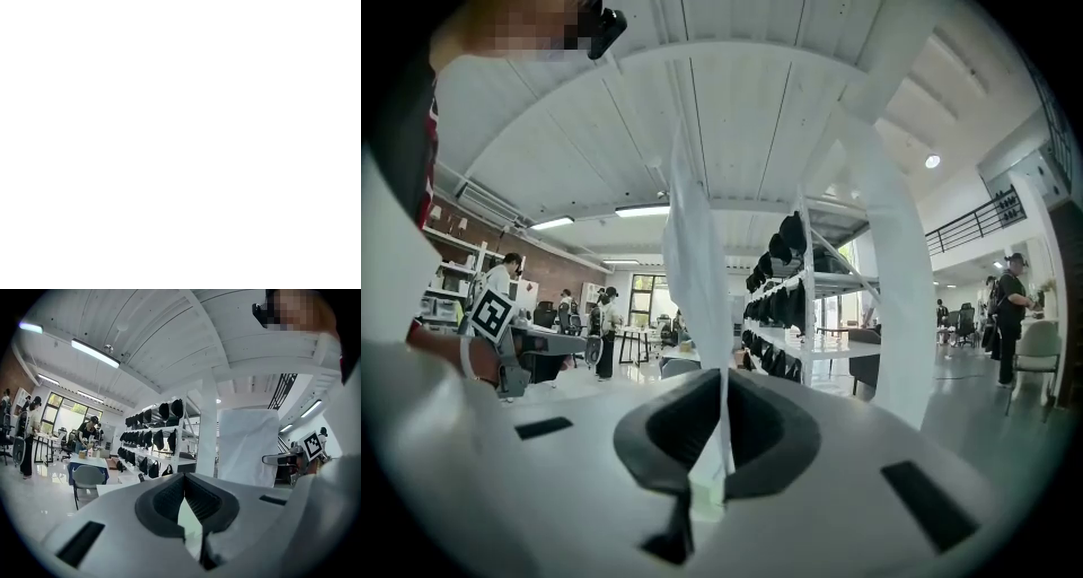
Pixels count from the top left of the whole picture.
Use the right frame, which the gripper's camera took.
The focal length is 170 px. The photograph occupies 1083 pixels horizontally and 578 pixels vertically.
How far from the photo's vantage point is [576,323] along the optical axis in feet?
9.082

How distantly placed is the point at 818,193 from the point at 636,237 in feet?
12.292

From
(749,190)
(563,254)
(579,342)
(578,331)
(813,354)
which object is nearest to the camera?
(579,342)

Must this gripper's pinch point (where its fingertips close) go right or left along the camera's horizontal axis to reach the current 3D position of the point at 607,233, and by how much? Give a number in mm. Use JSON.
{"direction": "left", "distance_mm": 2632}

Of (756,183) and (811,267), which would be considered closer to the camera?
(811,267)

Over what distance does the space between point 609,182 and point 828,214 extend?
2.641 metres

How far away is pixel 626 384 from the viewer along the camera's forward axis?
2226 mm

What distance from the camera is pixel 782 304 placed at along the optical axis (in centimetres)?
102.7

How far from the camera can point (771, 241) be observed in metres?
1.169

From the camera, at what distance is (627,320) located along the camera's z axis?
430.9 cm

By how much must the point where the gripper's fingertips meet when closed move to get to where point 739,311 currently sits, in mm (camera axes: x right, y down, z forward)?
(576, 770, 5098)

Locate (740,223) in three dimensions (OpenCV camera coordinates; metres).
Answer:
(0.363, -1.168, 3.052)

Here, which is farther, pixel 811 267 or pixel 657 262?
pixel 657 262

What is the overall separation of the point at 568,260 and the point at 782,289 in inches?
220.03

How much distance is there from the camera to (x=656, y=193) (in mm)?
2236

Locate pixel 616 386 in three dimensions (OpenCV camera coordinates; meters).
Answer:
(-1.555, 1.505, 2.081)

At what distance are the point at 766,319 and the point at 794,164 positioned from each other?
175.6 centimetres

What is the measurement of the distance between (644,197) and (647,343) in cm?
286.9

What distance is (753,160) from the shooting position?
64.93 inches

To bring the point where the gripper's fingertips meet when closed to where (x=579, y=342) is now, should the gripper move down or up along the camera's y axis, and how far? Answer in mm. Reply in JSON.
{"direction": "down", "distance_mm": 43}

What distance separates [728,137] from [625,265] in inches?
171.84

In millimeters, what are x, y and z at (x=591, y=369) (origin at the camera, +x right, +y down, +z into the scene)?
(-2305, 1501, 2421)

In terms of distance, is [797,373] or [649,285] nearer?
[797,373]

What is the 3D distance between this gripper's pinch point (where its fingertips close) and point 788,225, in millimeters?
942

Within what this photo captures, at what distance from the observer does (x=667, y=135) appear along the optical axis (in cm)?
133.9

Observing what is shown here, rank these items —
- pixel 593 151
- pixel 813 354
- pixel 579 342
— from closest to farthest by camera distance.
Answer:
pixel 579 342 < pixel 813 354 < pixel 593 151

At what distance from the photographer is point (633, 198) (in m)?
2.312
